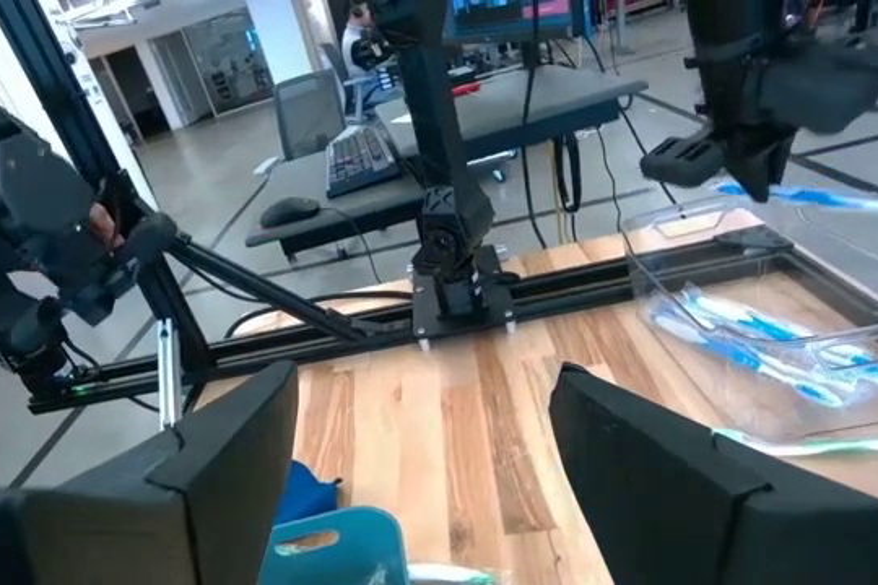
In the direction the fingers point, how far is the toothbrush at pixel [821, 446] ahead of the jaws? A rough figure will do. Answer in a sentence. The approach-axis offset between the TCP and the toothbrush at pixel [821, 446] is 236 mm.
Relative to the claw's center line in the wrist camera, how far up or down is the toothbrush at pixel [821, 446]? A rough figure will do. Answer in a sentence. In the eye-in-hand camera, the up/down gap between the gripper's aim and the toothbrush at pixel [821, 446] is 192 mm down.
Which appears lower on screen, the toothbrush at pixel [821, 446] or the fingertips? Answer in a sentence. The toothbrush at pixel [821, 446] is lower in the picture.
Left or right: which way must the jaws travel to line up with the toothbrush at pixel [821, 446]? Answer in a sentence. Aligning the TCP with the toothbrush at pixel [821, 446] requires a shift to the right.
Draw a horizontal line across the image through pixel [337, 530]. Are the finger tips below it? No.
